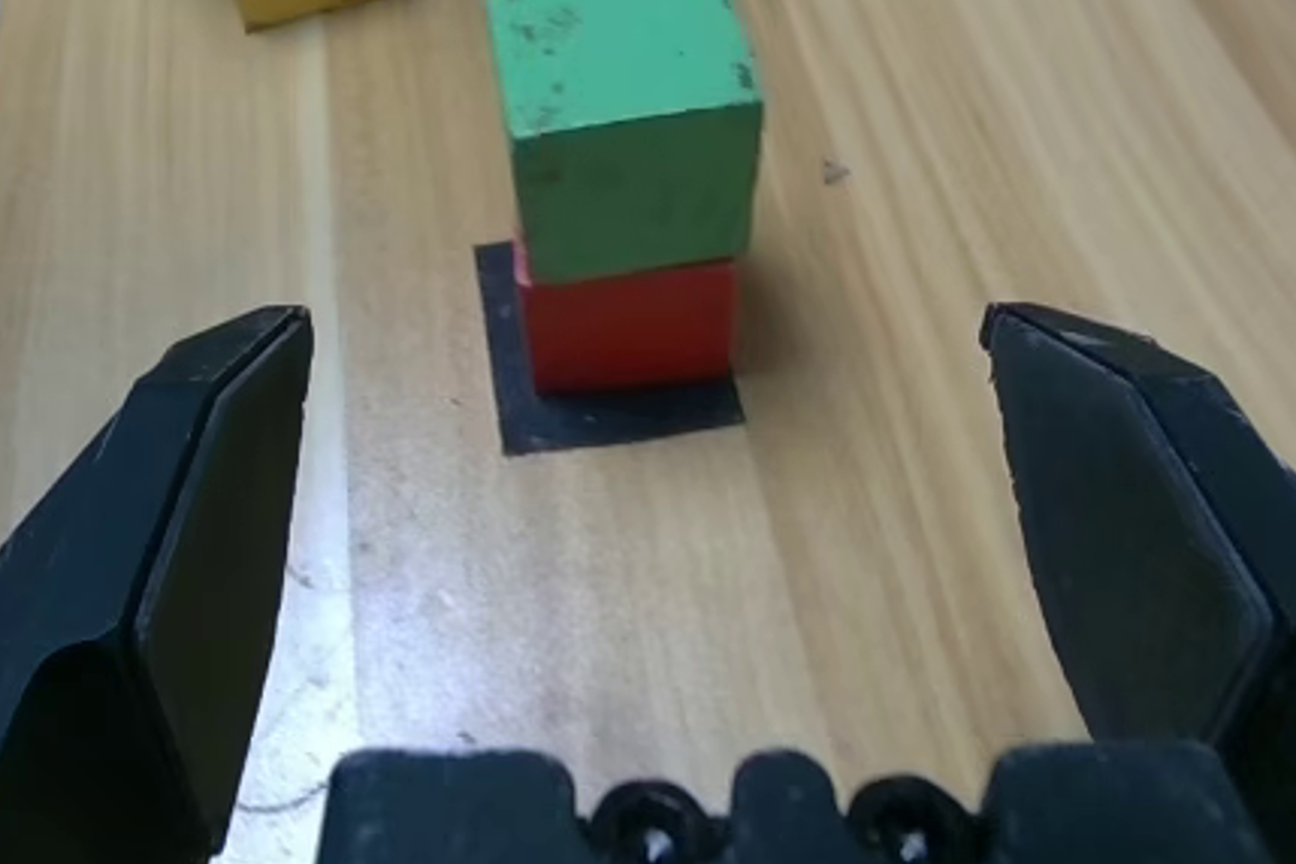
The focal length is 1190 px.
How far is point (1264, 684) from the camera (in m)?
0.08
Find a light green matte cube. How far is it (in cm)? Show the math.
Location: (632, 89)
Endpoints: (508, 128), (759, 89)
Size in pixels = √((759 − 508)² + (128 − 89)²) = 254 px
Actual size ≈ 3.9 cm
Distance = focal length × actual size / size in pixels = 1190 × 3.9 / 254 = 18.3 cm
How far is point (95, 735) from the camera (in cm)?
8.5
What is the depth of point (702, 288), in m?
0.22
